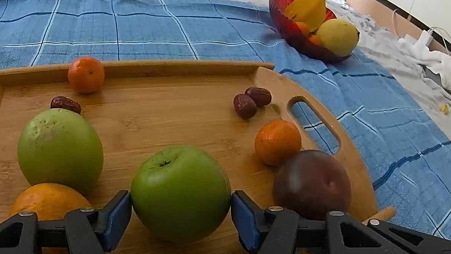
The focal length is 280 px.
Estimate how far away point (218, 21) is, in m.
0.506
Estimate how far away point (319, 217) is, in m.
0.176
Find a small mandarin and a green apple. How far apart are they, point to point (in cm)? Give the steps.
Small mandarin: pixel (85, 74), depth ≈ 25.5 cm
Green apple: pixel (180, 192), depth ≈ 12.7 cm
Offset in the image plane ≈ 12.3 cm
Depth offset = 25.5 - 12.7 = 12.8 cm
Distance = √(offset in the image plane² + depth offset²) = √(12.3² + 12.8²) = 17.8 cm
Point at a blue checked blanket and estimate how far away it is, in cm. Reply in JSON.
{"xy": [146, 18], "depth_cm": 45.1}
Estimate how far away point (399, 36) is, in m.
0.969
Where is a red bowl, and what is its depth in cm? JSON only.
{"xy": [281, 15], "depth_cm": 48.6}
